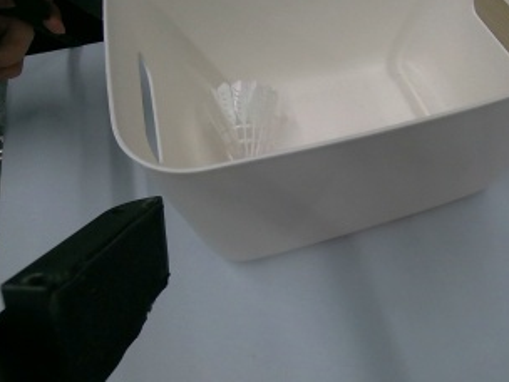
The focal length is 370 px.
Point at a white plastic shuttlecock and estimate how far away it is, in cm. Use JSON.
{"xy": [246, 101], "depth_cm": 31.3}
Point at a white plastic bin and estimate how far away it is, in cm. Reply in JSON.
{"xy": [422, 72], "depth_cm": 35.4}
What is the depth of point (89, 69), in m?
0.37
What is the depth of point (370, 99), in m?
0.35
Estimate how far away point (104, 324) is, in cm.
6.4
